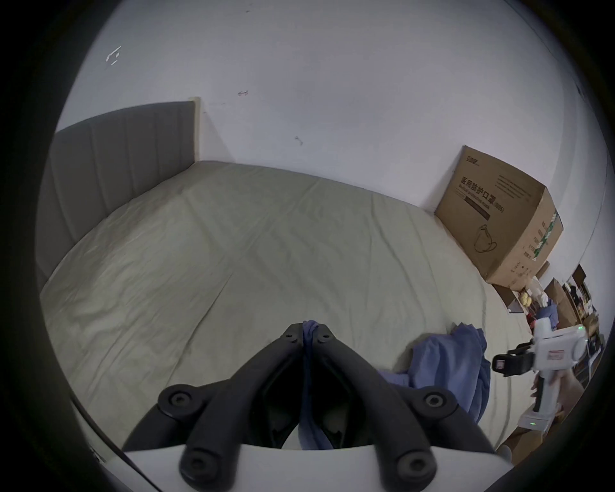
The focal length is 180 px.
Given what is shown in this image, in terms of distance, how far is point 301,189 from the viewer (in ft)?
2.35

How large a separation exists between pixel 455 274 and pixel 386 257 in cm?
30.9

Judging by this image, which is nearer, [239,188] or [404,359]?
[404,359]

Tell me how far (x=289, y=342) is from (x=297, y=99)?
38.28 inches

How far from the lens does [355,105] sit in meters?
0.69

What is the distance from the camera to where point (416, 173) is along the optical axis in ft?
2.85

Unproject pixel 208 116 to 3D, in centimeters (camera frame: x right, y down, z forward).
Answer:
(-54.4, -71.4, 73.0)

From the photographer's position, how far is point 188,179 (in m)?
0.63

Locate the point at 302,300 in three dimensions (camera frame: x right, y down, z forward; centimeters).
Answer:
(-1.0, 9.8, 32.1)

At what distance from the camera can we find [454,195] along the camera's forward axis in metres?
0.81

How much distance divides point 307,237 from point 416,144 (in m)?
0.84

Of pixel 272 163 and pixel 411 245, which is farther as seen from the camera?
pixel 272 163

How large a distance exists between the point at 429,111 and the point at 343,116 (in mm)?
478

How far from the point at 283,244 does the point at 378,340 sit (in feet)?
0.96

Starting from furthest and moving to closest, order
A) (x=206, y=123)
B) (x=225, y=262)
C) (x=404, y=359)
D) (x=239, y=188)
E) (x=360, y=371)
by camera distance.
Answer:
1. (x=206, y=123)
2. (x=239, y=188)
3. (x=225, y=262)
4. (x=404, y=359)
5. (x=360, y=371)

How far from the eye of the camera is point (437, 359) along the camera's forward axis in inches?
9.91

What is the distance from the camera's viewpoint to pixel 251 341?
24.2cm

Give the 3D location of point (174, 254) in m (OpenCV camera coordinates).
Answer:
(-0.291, 0.017, 0.328)

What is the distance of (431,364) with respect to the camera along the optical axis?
24.3 centimetres

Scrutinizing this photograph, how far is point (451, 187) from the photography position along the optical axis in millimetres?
837

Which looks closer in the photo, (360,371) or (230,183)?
(360,371)

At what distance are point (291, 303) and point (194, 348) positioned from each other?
0.592 ft

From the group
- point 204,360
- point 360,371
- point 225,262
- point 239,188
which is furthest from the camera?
point 239,188
